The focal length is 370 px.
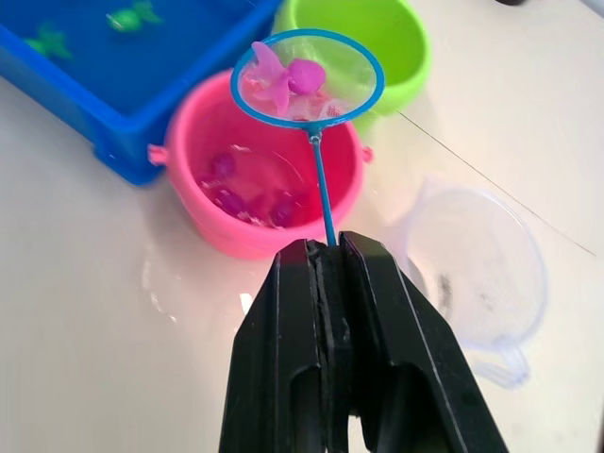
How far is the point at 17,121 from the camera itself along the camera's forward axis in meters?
0.284

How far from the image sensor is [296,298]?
6.3 centimetres

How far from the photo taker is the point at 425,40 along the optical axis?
307 mm

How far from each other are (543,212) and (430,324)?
43.0 cm

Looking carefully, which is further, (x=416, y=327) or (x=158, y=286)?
(x=158, y=286)

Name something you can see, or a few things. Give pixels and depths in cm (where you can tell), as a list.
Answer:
- clear cup [477, 264]
- pink fish [284, 80]: 19.3 cm
- net [308, 78]

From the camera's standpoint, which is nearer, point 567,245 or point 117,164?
point 117,164

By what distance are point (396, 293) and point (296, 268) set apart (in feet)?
0.061

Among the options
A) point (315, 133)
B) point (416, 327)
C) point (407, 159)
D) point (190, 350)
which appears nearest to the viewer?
point (416, 327)

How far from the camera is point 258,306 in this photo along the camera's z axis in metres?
0.065

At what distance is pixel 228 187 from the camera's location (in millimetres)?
291

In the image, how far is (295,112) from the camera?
0.602ft

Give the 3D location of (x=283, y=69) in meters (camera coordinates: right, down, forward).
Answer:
(-0.010, -0.082, 0.197)

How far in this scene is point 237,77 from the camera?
0.200 meters

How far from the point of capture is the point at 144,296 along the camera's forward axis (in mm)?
271

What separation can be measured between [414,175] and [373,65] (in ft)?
0.633

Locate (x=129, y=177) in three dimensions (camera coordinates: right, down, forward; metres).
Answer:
(-0.136, -0.036, 0.291)

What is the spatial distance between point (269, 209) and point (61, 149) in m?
0.168
